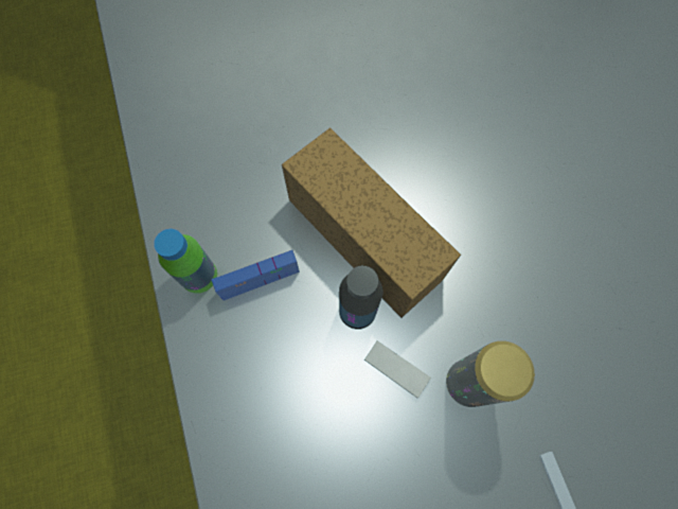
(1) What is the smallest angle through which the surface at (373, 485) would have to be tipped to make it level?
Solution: about 0°
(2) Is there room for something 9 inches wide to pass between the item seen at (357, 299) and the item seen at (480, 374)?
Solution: nope
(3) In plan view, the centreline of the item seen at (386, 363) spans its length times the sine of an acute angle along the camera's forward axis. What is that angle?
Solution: about 35°
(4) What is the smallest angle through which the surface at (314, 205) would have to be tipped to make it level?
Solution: about 89°
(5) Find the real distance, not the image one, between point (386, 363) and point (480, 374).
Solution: about 6 inches
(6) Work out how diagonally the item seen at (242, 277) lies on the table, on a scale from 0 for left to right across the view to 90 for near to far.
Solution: about 22°
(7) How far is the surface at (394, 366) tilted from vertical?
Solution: about 90°
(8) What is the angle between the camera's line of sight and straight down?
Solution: about 20°
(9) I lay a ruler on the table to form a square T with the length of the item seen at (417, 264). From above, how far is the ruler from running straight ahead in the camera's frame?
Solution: about 48°
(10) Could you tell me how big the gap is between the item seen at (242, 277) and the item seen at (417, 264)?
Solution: about 2 inches
